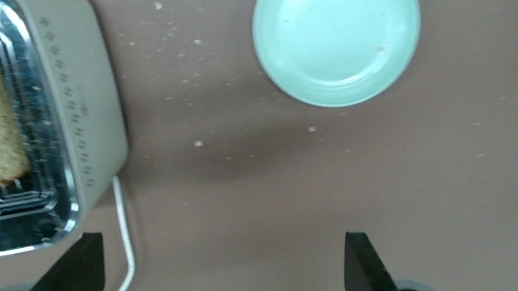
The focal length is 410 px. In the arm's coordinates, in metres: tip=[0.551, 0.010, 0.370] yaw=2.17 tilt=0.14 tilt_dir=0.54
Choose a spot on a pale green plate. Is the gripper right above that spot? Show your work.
Pale green plate: pixel (336, 24)
Spot straight below the gripper: (245, 71)
Gap right in the picture ≈ 0.114 m
Gap up in the picture ≈ 0.058 m
Picture right, in the arm's axes = (cos(yaw), sin(yaw)) = (cos(2.17), sin(2.17)) = (-0.564, 0.826)
Picture up, in the arm's axes = (-sin(yaw), cos(yaw)) = (-0.826, -0.564)
Move = gap right × picture right + gap up × picture up = 0.114 × (-0.564, 0.826) + 0.058 × (-0.826, -0.564) = (-0.112, 0.061) m
Target = tip + move = (0.551, 0.010) + (-0.112, 0.061) = (0.439, 0.071) m
Length of the move = √((-0.112)² + 0.061²) = 0.128 m
Lined up (within 0.02 m)? 0.128 ≥ 0.02, so no
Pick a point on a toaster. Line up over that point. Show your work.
Toaster: pixel (80, 94)
Spot straight below the gripper: (245, 71)
Gap right in the picture ≈ -0.159 m
Gap up in the picture ≈ 0.005 m (as if seen from straight overhead; perspective puts the point's pixel below the landing spot)
Picture right, in the arm's axes = (cos(yaw), sin(yaw)) = (cos(2.17), sin(2.17)) = (-0.564, 0.826)
Picture up, in the arm's axes = (-sin(yaw), cos(yaw)) = (-0.826, -0.564)
Move = gap right × picture right + gap up × picture up = -0.159 × (-0.564, 0.826) + 0.005 × (-0.826, -0.564) = (0.086, -0.134) m
Target = tip + move = (0.551, 0.010) + (0.086, -0.134) = (0.637, -0.124) m
Length of the move = √(0.086² + (-0.134)²) = 0.159 m
Lined up already (within 0.02 m)? 0.159 ≥ 0.02, so no
